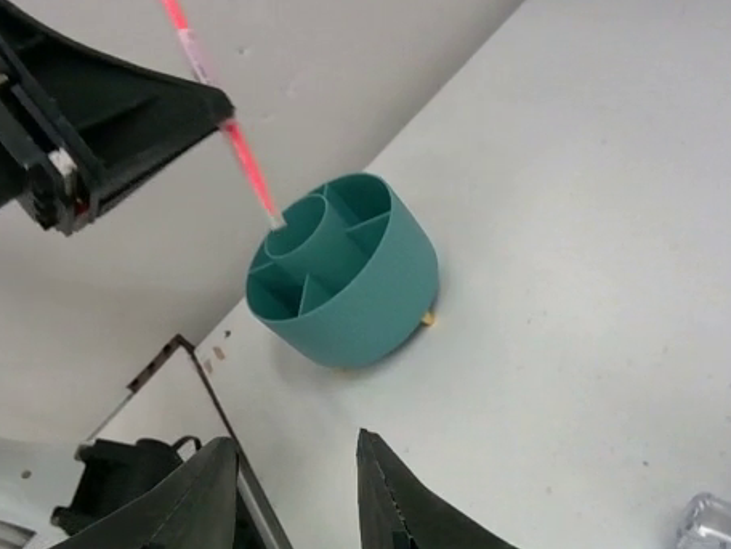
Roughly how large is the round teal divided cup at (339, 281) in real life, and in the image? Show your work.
True size ≈ 13.4 cm
Opposite edges: (283, 338), (409, 212)
Size in the image = √((409 − 283)² + (338 − 212)²) = 178 px
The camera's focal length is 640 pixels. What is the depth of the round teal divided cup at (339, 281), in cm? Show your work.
Depth = focal length × true size / size in the image = 640 × 13.4 / 178 = 48.2 cm
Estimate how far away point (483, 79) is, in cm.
64.8
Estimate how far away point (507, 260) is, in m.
0.497
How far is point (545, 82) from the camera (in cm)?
58.1
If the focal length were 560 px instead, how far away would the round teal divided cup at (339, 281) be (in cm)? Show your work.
Depth = focal length × true size / size in the image = 560 × 13.4 / 178 = 42.2 cm
